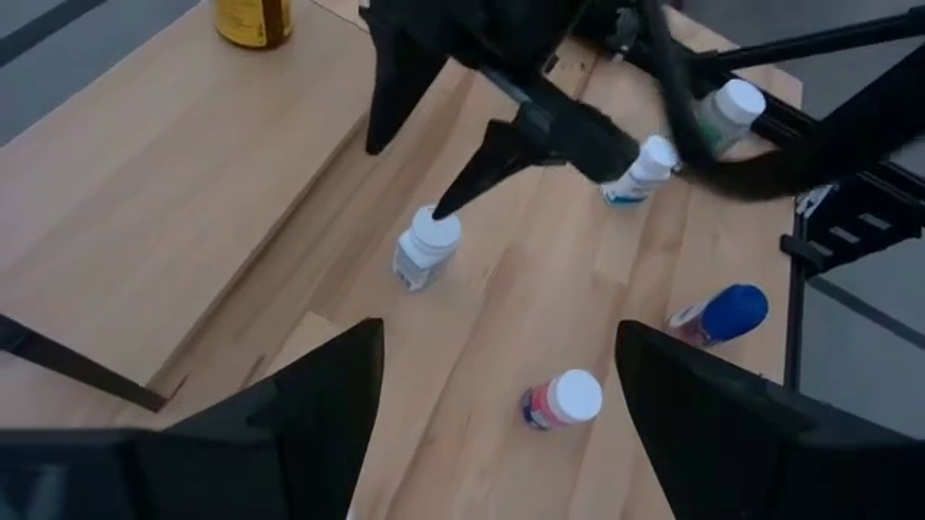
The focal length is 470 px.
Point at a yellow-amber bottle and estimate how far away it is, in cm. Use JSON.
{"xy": [252, 20], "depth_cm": 42.0}
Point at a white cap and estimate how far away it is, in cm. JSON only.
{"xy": [740, 100], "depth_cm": 52.4}
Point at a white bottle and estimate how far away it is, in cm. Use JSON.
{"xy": [428, 243], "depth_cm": 36.9}
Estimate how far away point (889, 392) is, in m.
1.678
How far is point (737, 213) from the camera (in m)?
0.608
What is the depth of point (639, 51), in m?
0.671
